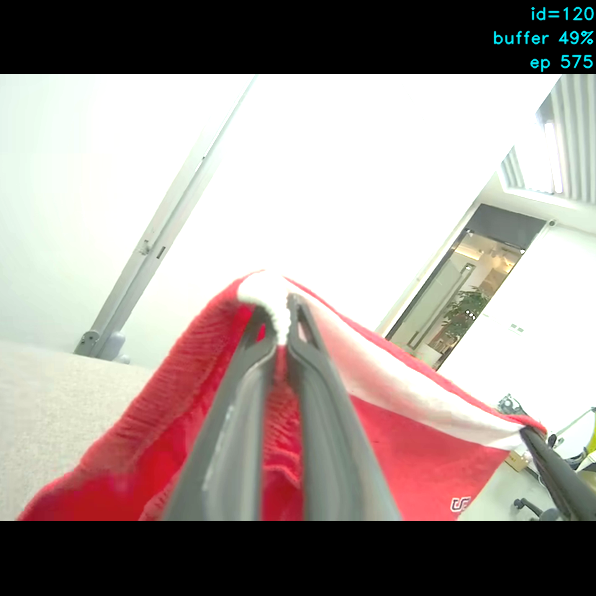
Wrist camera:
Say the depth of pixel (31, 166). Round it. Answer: about 49 cm
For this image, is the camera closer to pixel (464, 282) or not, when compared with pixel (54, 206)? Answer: no
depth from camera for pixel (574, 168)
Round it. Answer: about 269 cm
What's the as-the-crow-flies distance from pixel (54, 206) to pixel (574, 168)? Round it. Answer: about 372 cm
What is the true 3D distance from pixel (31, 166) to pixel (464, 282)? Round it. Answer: about 423 cm
